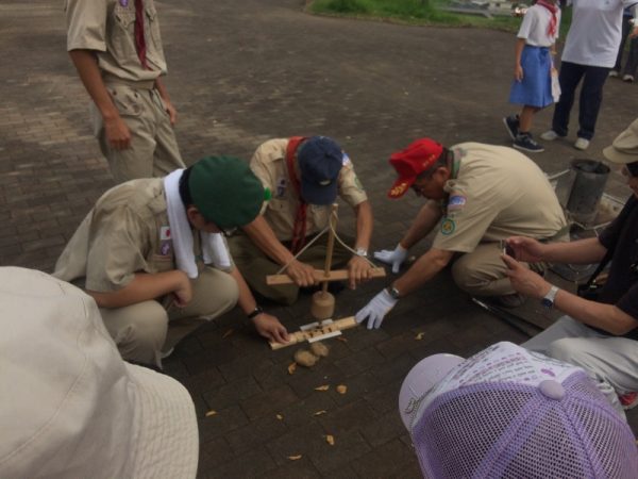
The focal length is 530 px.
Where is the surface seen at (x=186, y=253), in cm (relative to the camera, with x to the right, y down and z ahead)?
(-66, 7, 263)

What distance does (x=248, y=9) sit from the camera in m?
14.1

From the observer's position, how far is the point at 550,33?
19.6ft

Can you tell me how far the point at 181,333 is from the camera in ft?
10.0

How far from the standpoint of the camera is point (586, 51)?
19.6 ft

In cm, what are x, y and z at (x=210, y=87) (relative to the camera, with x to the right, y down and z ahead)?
(-161, -224, 781)

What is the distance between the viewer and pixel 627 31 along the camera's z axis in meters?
8.88

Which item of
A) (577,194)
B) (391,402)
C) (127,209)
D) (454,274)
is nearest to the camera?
(127,209)

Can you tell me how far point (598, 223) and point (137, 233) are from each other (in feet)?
12.9

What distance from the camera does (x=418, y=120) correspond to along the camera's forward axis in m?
7.06

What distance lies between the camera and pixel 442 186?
128 inches

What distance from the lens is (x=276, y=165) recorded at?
3.43 m

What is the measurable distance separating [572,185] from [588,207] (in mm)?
235

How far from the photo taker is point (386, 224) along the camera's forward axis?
4.62m

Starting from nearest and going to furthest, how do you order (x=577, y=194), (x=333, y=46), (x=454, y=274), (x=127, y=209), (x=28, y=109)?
1. (x=127, y=209)
2. (x=454, y=274)
3. (x=577, y=194)
4. (x=28, y=109)
5. (x=333, y=46)

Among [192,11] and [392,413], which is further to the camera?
[192,11]

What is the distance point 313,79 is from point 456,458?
26.1 feet

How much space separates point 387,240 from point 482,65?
7.09 m

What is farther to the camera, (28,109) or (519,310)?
(28,109)

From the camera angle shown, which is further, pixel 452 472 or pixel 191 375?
pixel 191 375

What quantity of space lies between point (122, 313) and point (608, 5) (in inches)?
236

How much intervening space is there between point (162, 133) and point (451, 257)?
212 centimetres

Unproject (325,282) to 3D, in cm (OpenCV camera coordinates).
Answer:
(4, 26, 321)
